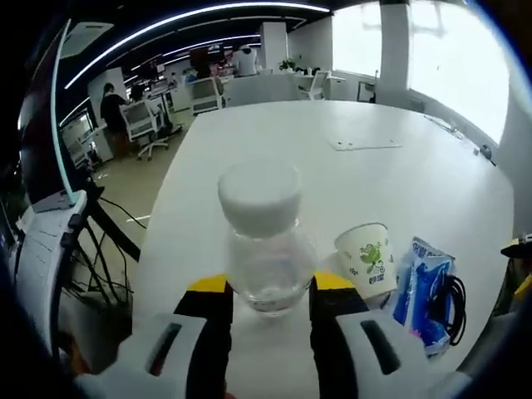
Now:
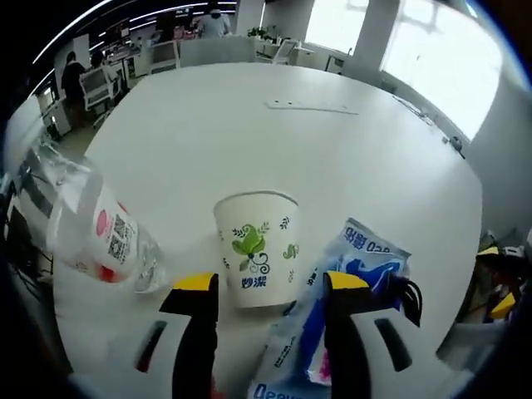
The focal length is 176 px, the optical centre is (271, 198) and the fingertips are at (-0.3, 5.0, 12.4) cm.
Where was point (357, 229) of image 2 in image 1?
[420, 243]
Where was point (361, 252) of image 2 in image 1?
[424, 258]
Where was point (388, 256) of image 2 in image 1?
[441, 258]
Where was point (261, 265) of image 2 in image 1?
[380, 267]
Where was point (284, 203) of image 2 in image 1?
[382, 228]
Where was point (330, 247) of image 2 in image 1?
[405, 257]
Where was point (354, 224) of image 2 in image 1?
[417, 241]
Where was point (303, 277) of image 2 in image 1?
[395, 276]
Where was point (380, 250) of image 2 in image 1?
[435, 256]
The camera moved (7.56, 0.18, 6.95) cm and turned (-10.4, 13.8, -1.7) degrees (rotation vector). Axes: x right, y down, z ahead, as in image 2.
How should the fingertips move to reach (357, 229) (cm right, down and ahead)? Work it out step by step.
In image 1: (420, 243)
Lens distortion: too large to triangulate
Estimated depth ~ 17.2 cm
Right of the camera ~ 9.4 cm
Down from the camera ~ 3.3 cm
Offset = (right, down, depth) - fingertips = (9.4, 3.3, 17.2) - (-0.3, 5.0, 12.4) = (9.7, -1.7, 4.8) cm
Would closing now pinch that exact spot? no
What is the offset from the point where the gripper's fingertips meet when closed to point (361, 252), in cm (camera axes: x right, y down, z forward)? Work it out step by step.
In image 1: (424, 258)
Lens distortion: too large to triangulate
Estimated depth ~ 14.6 cm
Right of the camera ~ 8.6 cm
Down from the camera ~ 5.1 cm
Offset = (right, down, depth) - fingertips = (8.6, 5.1, 14.6) - (-0.3, 5.0, 12.4) = (8.9, 0.1, 2.2) cm
Would closing now pinch that exact spot? no
